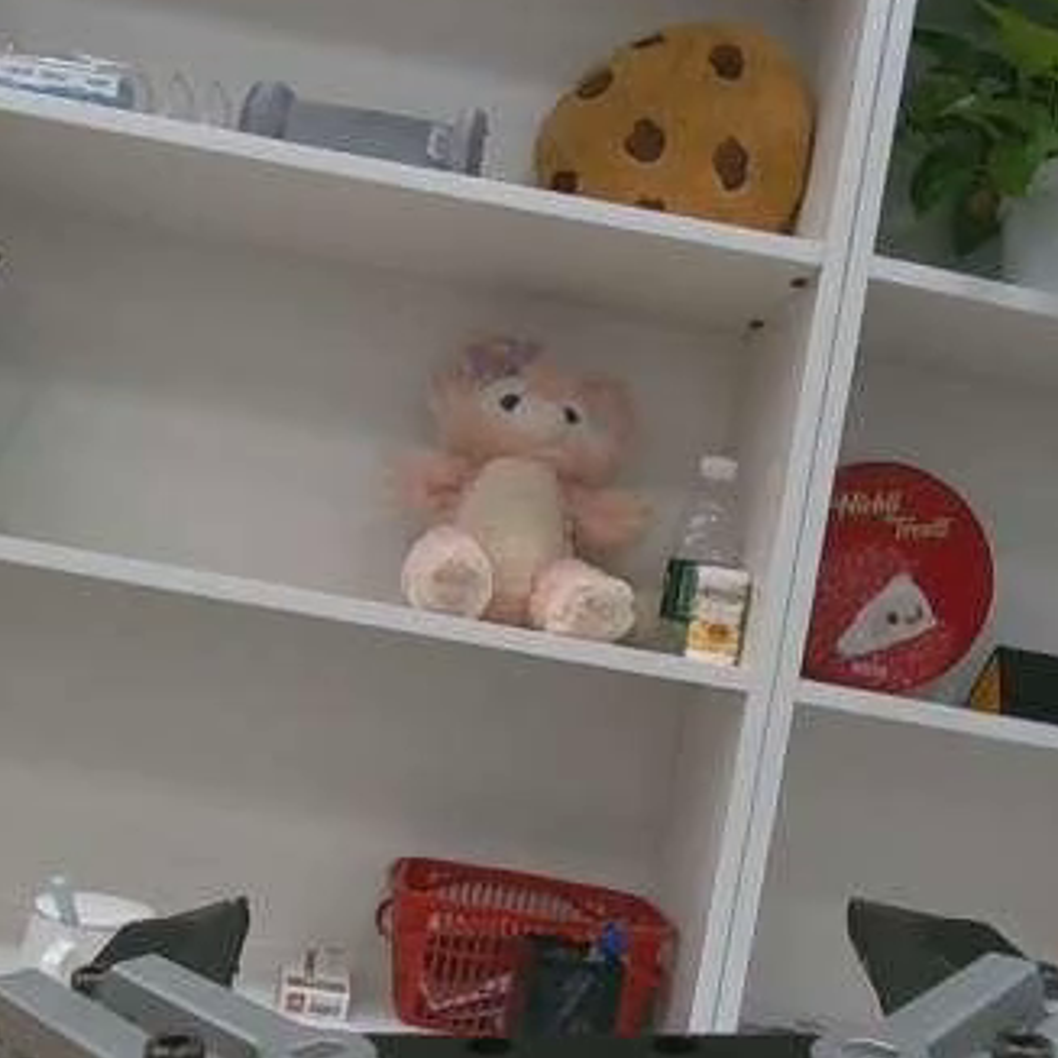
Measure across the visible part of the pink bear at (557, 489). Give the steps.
Physical span ≈ 21.3 cm
Opposite edges: (409, 468), (646, 502)
Apparent span = √((646 − 409)² + (502 − 468)²) = 239 px
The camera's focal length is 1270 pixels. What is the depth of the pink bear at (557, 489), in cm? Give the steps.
Distance = focal length × physical span ÷ apparent span = 1270 × 21.3 ÷ 239 = 113.2 cm
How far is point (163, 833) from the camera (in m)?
1.217
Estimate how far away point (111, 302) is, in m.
1.211
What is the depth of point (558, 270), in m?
1.128
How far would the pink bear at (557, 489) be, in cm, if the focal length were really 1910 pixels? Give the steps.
Distance = focal length × physical span ÷ apparent span = 1910 × 21.3 ÷ 239 = 170.2 cm
